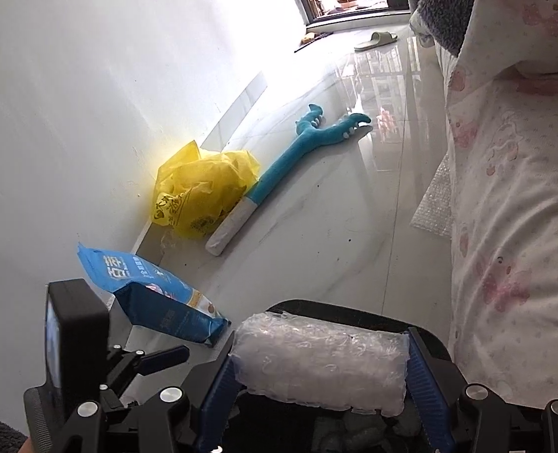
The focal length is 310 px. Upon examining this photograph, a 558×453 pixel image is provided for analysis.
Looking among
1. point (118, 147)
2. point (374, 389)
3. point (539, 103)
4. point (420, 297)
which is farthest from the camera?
point (118, 147)

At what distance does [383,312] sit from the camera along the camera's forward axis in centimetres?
55.5

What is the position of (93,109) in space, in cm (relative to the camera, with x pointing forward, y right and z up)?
(70.5, -53.7, 33.8)

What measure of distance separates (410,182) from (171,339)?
74.2cm

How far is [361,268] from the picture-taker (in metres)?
0.638

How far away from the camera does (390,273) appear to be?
1.971ft

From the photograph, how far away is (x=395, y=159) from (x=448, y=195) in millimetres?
202

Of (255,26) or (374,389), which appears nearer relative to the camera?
(374,389)

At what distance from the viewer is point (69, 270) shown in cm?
66.9

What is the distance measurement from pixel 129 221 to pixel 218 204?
0.945ft

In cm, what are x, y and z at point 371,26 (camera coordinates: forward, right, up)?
(162.9, 54.2, 134.1)

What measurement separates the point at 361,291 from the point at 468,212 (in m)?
0.390

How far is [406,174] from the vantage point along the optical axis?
74.5 cm

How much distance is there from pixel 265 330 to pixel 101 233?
0.828 metres

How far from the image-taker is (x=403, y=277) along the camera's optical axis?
582mm

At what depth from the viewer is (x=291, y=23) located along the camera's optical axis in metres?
1.678

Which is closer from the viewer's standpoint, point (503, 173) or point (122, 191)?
point (503, 173)

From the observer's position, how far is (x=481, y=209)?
0.209m

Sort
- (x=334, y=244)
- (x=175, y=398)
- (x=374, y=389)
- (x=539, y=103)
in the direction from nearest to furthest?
(x=175, y=398) < (x=374, y=389) < (x=539, y=103) < (x=334, y=244)

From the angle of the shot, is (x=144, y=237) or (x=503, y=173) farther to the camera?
(x=144, y=237)

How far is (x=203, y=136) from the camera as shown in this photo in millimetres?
1117

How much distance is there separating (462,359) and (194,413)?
209 mm

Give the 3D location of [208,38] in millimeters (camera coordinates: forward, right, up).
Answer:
(1077, -317, 781)
